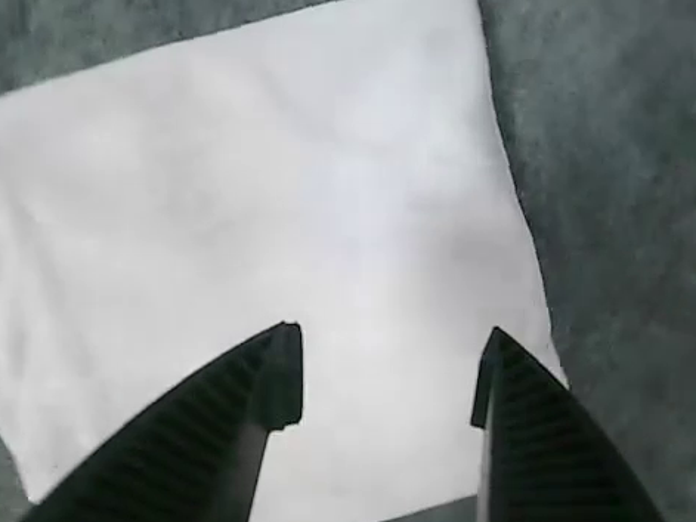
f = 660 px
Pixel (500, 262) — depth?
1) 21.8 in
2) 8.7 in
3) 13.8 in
2

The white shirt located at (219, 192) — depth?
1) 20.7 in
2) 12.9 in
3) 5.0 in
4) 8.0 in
4

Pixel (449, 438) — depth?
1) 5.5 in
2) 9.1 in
2

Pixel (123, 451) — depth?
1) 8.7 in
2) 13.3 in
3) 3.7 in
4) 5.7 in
3

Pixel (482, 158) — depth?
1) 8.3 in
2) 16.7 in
1

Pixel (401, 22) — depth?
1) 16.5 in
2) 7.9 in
2

